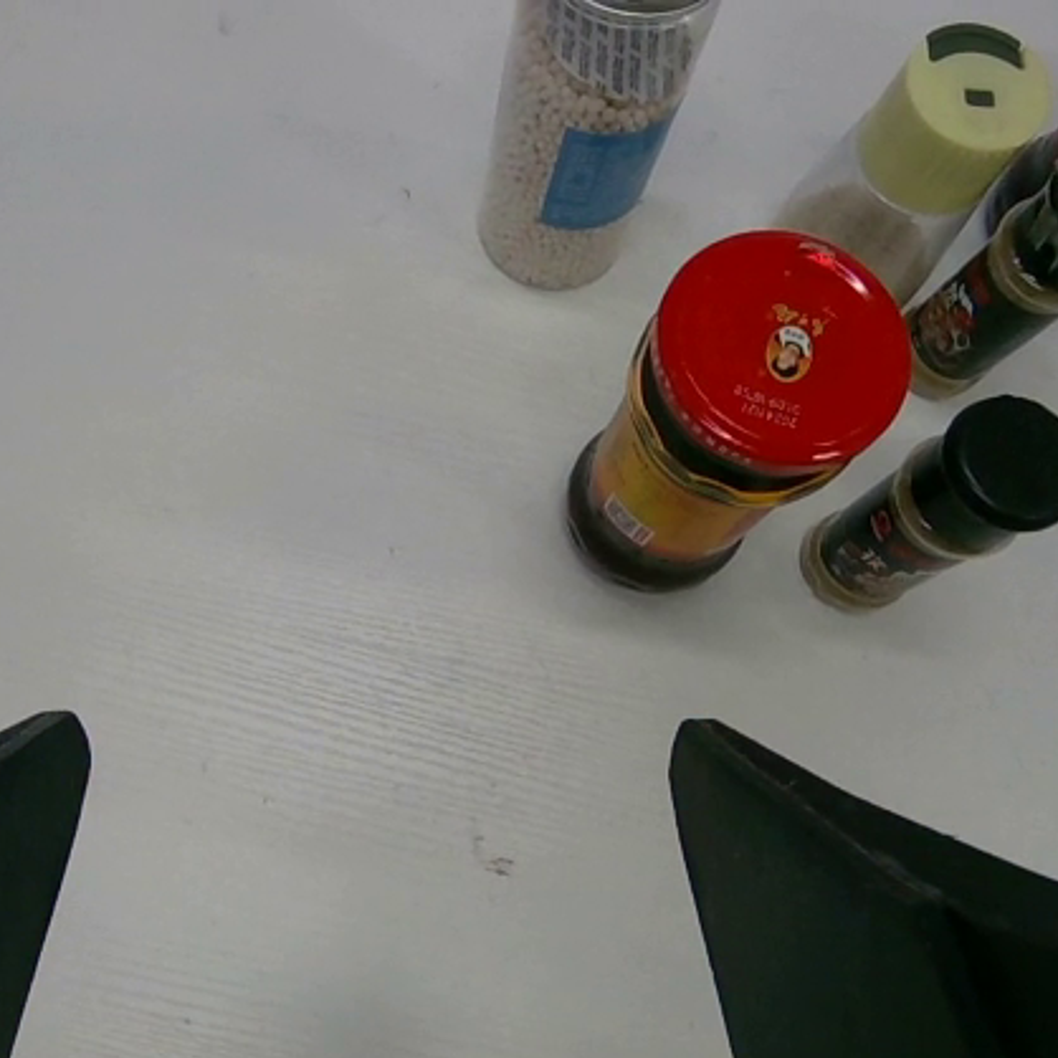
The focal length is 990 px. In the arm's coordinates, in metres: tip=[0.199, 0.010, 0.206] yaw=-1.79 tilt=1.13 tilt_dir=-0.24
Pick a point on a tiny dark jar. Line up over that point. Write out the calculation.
Tiny dark jar: at (1001, 479)
Going straight down, the gripper lands at: (370, 812)
Error right in the picture ≈ 0.172 m
Error up in the picture ≈ 0.085 m
Picture right, in the arm's axes = (cos(yaw), sin(yaw)) = (cos(-1.79), sin(-1.79)) = (-0.217, -0.976)
Picture up, in the arm's axes = (-sin(yaw), cos(yaw)) = (0.976, -0.217)
Move = error right · picture right + error up · picture up = 0.172 · (-0.217, -0.976) + 0.085 · (0.976, -0.217) = (0.046, -0.186) m
Target = tip + move = (0.199, 0.010) + (0.046, -0.186) = (0.245, -0.176) m
Length of the move = √(0.046² + (-0.186)²) = 0.192 m
Lined up before moving (within 0.02 m)? 0.192 ≥ 0.02, so no
